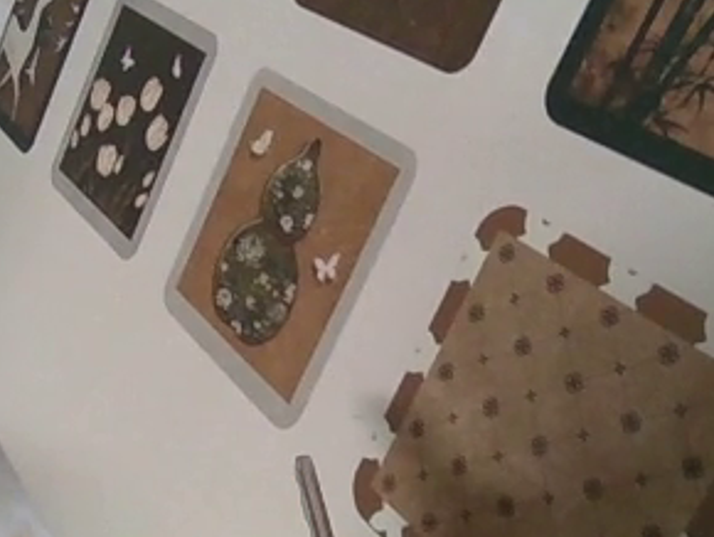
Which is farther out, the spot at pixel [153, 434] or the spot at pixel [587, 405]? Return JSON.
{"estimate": "spot at pixel [153, 434]"}
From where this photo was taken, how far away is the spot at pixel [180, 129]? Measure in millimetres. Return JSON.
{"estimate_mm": 153}
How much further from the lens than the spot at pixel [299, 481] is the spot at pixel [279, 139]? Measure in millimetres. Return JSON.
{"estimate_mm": 20}
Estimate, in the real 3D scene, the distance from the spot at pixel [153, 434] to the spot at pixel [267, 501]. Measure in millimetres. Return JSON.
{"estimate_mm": 29}
